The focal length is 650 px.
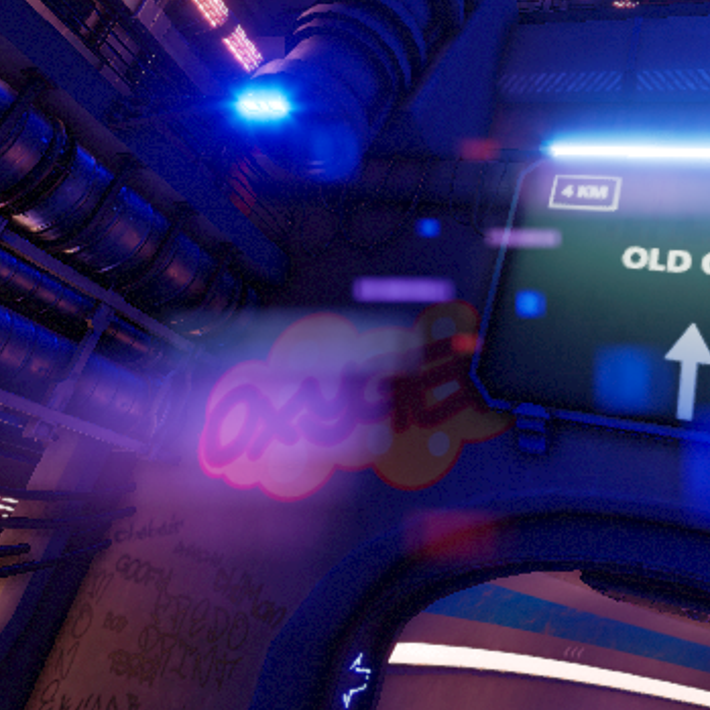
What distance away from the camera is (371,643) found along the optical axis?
16296 mm

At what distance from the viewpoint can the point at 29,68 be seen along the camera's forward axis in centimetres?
1013

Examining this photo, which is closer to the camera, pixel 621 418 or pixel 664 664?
pixel 621 418

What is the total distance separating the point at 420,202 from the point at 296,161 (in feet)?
10.2

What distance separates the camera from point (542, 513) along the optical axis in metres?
13.4

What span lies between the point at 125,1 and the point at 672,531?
1787 centimetres

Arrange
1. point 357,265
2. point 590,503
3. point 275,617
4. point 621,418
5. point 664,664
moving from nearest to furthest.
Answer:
point 621,418, point 590,503, point 275,617, point 357,265, point 664,664

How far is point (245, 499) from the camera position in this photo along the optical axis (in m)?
14.2

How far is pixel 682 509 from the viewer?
1066cm

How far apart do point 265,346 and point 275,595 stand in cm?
513

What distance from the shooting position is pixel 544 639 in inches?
993

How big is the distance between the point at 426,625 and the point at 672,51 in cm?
1705

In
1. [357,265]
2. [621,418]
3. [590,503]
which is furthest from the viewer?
[357,265]

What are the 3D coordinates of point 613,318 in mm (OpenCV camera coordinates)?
(4794, -676, 11440)

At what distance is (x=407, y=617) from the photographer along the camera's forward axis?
16597 millimetres

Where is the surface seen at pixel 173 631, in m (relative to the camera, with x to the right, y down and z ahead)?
(-3.15, 4.96, 13.75)

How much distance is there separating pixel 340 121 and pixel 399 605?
37.0 feet

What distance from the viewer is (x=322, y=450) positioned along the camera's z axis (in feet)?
45.3

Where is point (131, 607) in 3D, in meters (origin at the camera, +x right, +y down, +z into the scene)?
(-4.08, 4.67, 14.36)

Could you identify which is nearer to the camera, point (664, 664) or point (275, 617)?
point (275, 617)

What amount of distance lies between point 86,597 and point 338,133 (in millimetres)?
10433

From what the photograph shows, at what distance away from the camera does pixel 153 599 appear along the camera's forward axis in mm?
14211

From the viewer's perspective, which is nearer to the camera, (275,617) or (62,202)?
(62,202)
